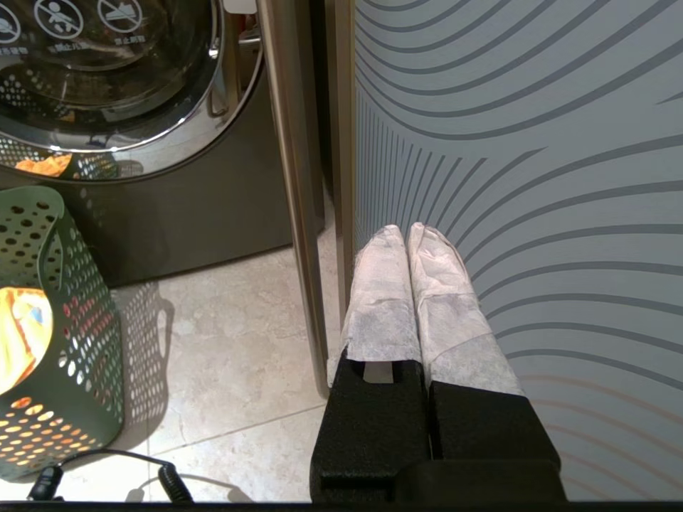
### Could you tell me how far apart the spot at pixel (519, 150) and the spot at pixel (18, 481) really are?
0.898 m.

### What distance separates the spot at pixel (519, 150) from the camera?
0.193 m.

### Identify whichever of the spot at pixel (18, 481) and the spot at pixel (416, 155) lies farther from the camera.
The spot at pixel (18, 481).

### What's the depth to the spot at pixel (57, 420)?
0.642 m.

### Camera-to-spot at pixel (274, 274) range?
0.994 m.

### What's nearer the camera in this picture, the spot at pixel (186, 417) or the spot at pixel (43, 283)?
The spot at pixel (43, 283).

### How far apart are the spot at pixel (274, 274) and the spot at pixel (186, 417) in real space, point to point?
0.327 m.

